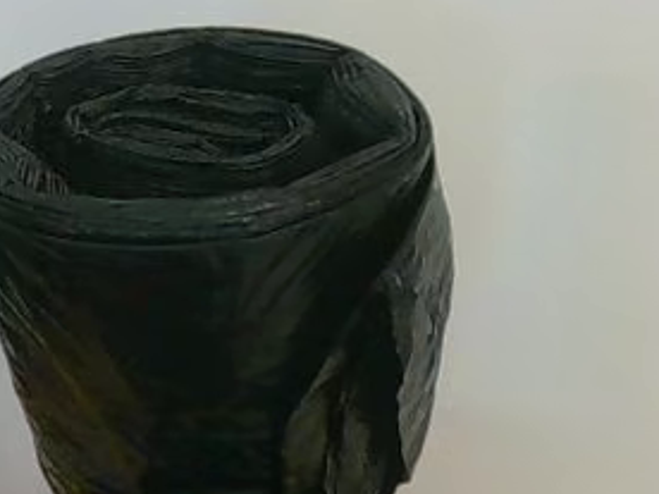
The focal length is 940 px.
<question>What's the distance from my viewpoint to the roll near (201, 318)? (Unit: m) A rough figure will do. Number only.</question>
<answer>0.10</answer>
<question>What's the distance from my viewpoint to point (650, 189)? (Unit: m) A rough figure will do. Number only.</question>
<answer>0.23</answer>
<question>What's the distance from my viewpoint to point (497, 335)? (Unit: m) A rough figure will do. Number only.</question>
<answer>0.24</answer>
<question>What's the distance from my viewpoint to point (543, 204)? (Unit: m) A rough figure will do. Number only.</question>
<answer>0.23</answer>
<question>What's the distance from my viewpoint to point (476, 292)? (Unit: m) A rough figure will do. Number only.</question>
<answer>0.24</answer>
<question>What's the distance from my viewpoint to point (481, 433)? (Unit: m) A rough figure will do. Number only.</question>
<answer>0.25</answer>
